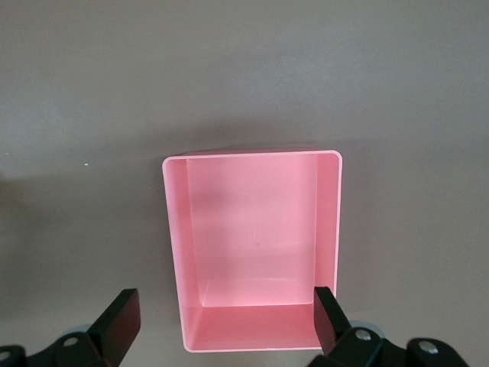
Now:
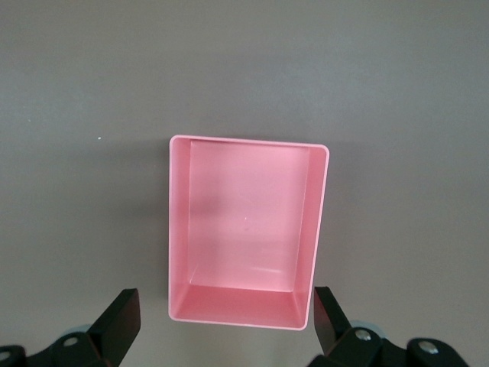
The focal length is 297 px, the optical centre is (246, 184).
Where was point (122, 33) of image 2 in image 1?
[95, 46]
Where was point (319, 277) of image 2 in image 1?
[342, 285]
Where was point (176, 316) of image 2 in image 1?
[192, 347]
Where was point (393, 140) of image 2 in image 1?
[407, 131]
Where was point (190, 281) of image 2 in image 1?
[203, 304]
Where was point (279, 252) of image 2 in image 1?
[294, 264]
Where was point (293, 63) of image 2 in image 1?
[289, 59]
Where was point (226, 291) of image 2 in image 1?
[242, 311]
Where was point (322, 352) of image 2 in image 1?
on the gripper
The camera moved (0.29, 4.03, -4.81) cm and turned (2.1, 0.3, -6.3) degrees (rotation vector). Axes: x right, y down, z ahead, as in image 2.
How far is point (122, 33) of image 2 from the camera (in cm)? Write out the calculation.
Same point in image 1: (95, 46)
Lens distortion: small
Without the rotation = (95, 46) rotated by (-2.1, -0.3, 6.3) degrees = (111, 43)
Parallax in x = 111 - 122 = -11 px
Pixels from centre = 111 - 246 = -135 px
Depth = (focal length * move right - pixels from centre * move ahead) / parallax = (297 * 0.29 - (-135) * (-4.81)) / (-11) = (86.13 - 649.35) / (-11) = -563.22 / (-11) = 51.2 cm
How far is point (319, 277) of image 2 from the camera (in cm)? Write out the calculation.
Same point in image 1: (342, 285)
Lens distortion: small
Without the rotation = (342, 285) rotated by (-2.1, -0.3, 6.3) degrees = (329, 307)
Parallax in y = 307 - 277 = 30 px
Pixels from centre = 307 - 184 = 123 px
Depth = (focal length * move down - pixels from centre * move ahead) / parallax = (297 * 4.03 - 123 * (-4.81)) / 30 = (1196.91 - (-591.63)) / 30 = 1788.54 / 30 = 59.6 cm
